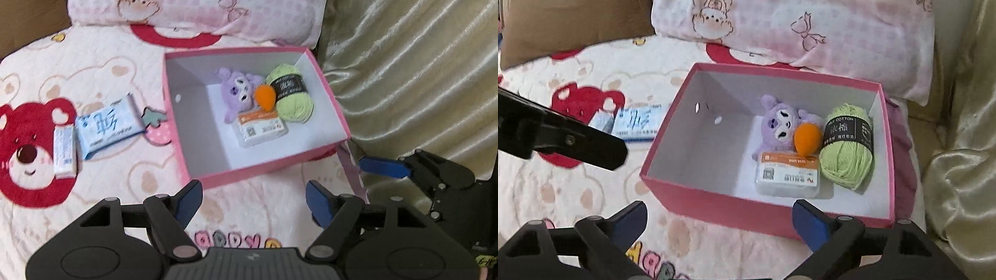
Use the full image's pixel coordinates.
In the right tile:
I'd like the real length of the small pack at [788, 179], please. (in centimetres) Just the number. 8.8
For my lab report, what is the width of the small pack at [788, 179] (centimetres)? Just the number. 6.2
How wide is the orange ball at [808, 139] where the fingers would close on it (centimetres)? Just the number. 3.9
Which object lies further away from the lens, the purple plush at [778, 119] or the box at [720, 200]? purple plush
